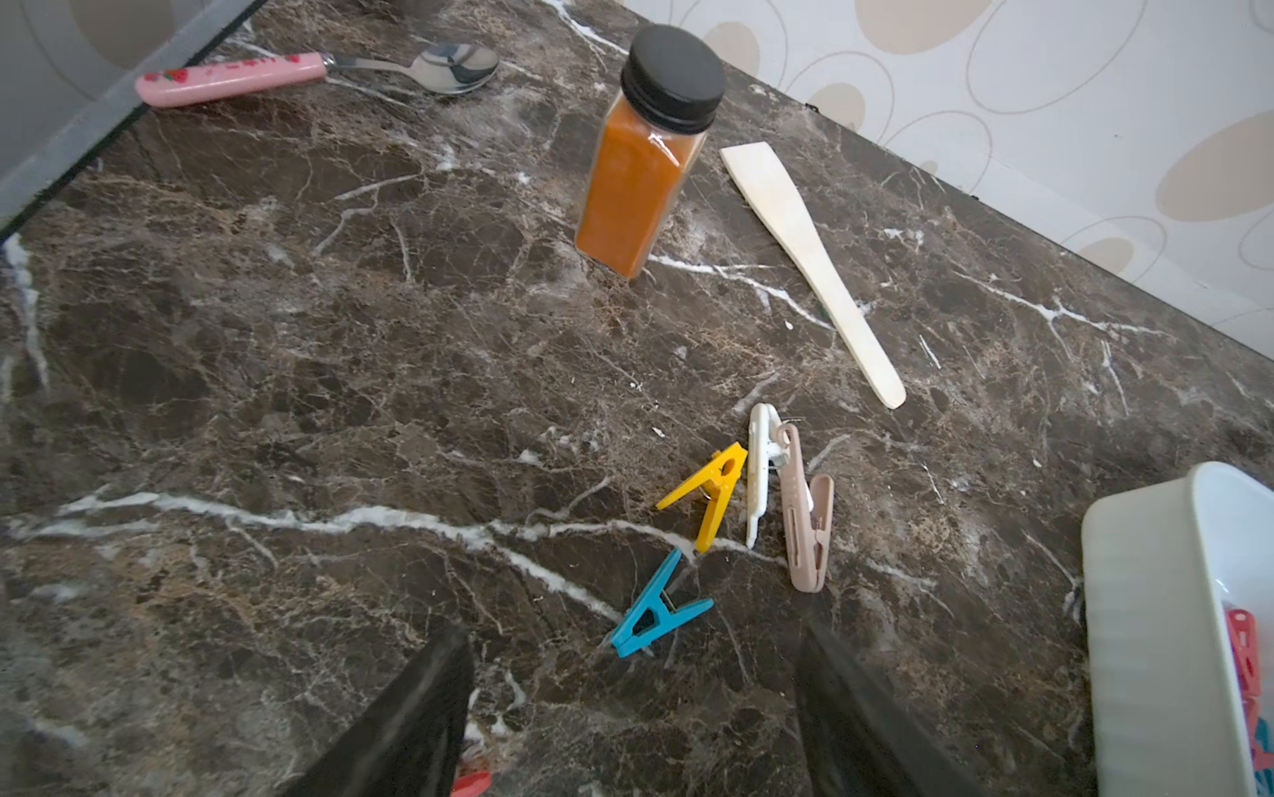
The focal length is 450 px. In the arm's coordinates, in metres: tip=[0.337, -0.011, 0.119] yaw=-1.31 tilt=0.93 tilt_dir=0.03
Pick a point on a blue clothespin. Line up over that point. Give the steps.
Blue clothespin: at (662, 611)
Spot straight below the gripper: (555, 630)
Offset right in the picture ≈ 0.045 m
Offset up in the picture ≈ 0.008 m
Picture right, in the arm's axes = (cos(yaw), sin(yaw)) = (cos(-1.31), sin(-1.31)) = (0.258, -0.966)
Picture up, in the arm's axes = (-sin(yaw), cos(yaw)) = (0.966, 0.258)
Move = offset right * picture right + offset up * picture up = 0.045 * (0.258, -0.966) + 0.008 * (0.966, 0.258) = (0.019, -0.041) m
Target = tip + move = (0.337, -0.011) + (0.019, -0.041) = (0.356, -0.052) m
Length of the move = sqrt(0.019^2 + (-0.041)^2) = 0.045 m
Lined up before the move (within 0.02 m)? 0.045 >= 0.02, so no
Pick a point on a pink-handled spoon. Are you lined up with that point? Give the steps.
Pink-handled spoon: at (235, 74)
Spot straight below the gripper: (555, 630)
Offset right in the picture ≈ -0.181 m
Offset up in the picture ≈ 0.239 m
Picture right, in the arm's axes = (cos(yaw), sin(yaw)) = (cos(-1.31), sin(-1.31)) = (0.258, -0.966)
Picture up, in the arm's axes = (-sin(yaw), cos(yaw)) = (0.966, 0.258)
Move = offset right * picture right + offset up * picture up = -0.181 * (0.258, -0.966) + 0.239 * (0.966, 0.258) = (0.184, 0.237) m
Target = tip + move = (0.337, -0.011) + (0.184, 0.237) = (0.521, 0.226) m
Length of the move = sqrt(0.184^2 + 0.237^2) = 0.300 m
Lined up (within 0.02 m)? 0.300 >= 0.02, so no
